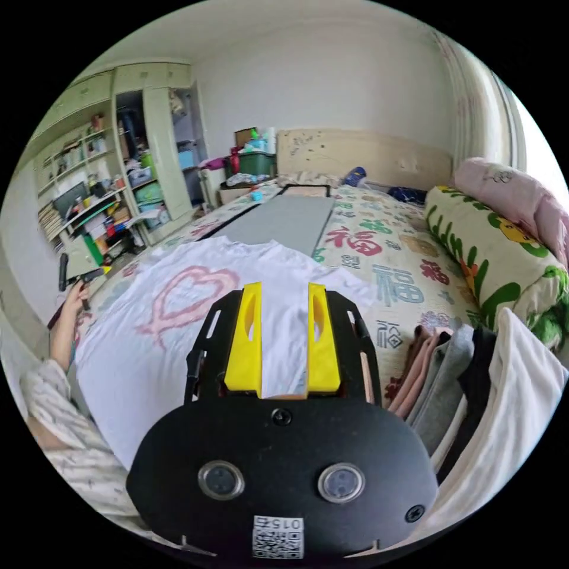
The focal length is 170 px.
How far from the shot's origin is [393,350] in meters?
0.296

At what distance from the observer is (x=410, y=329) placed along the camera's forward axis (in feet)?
1.067

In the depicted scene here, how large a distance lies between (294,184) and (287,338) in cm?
176.2

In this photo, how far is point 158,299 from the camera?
1.420 feet

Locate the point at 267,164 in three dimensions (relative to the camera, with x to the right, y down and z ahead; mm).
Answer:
(-230, -1676, 1883)

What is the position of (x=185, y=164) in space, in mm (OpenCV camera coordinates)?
(-1722, -2175, 2136)

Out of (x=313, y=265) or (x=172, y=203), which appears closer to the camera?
(x=313, y=265)

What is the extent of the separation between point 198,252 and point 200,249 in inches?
0.95

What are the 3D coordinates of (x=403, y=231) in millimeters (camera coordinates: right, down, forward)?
(625, -306, 724)

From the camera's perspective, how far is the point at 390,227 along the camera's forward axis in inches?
29.43

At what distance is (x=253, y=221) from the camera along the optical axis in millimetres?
836

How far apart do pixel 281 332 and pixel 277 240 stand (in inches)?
16.11

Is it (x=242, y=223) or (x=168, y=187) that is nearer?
(x=242, y=223)

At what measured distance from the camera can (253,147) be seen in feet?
5.422

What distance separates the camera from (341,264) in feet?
1.696

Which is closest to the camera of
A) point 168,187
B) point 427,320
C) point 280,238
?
point 427,320

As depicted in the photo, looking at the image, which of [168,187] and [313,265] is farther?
[168,187]

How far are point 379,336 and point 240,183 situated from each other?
85.82 inches

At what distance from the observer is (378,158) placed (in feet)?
4.772

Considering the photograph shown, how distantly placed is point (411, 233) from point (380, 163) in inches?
59.68

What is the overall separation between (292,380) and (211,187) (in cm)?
261.5

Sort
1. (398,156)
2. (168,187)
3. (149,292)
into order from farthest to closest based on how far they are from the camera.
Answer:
(168,187) > (398,156) > (149,292)

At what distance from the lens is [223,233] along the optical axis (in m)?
0.747
